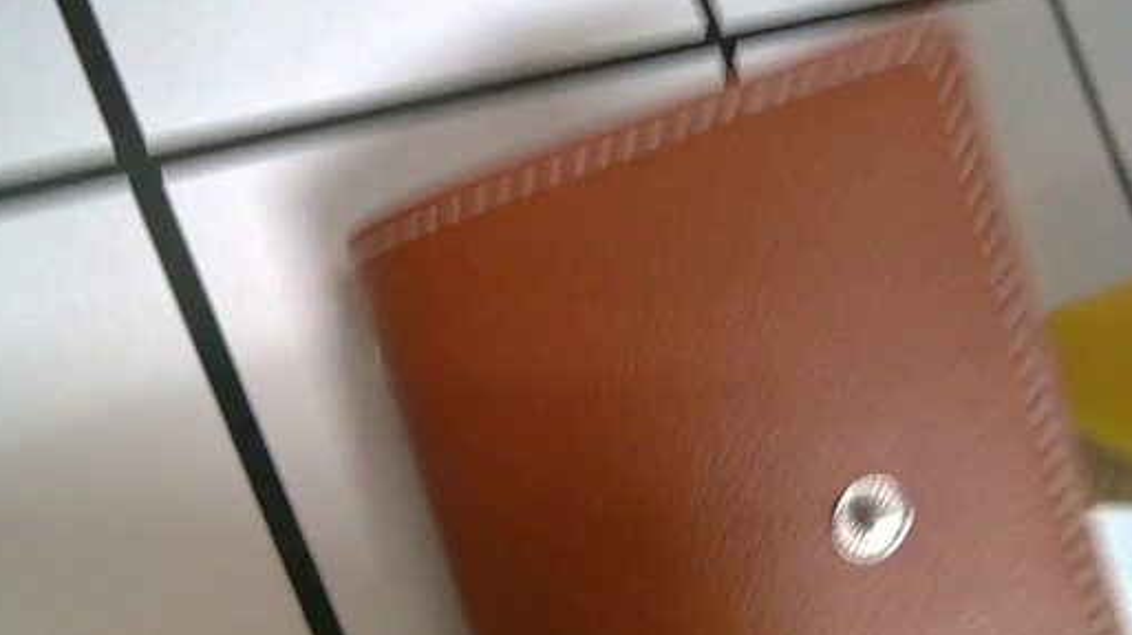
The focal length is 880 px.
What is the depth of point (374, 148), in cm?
12.2
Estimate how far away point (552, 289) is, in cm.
10.1
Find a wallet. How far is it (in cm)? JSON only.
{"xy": [691, 439], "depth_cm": 10.2}
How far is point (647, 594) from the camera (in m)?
0.104
